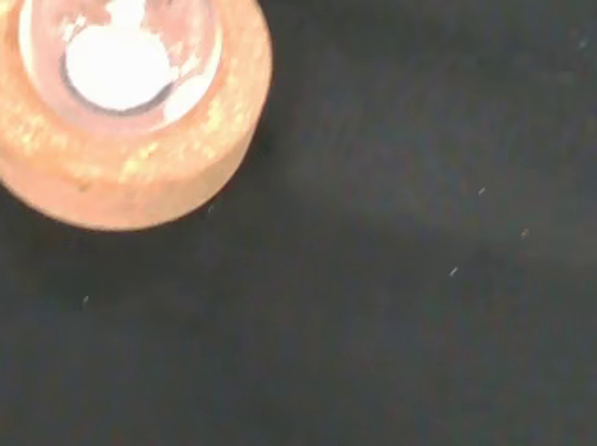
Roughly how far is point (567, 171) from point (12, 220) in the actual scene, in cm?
Estimated: 16.0 centimetres.

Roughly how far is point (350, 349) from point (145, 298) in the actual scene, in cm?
Estimated: 5.6 centimetres.

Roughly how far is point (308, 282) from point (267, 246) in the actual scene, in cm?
Estimated: 1.5 centimetres.

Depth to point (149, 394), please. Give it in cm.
Looks like 28.9 centimetres.

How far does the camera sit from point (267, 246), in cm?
It's about 31.1 centimetres away.

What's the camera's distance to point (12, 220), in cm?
Roughly 29.8 centimetres from the viewpoint.

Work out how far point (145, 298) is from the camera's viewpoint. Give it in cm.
Depth: 29.8 centimetres.

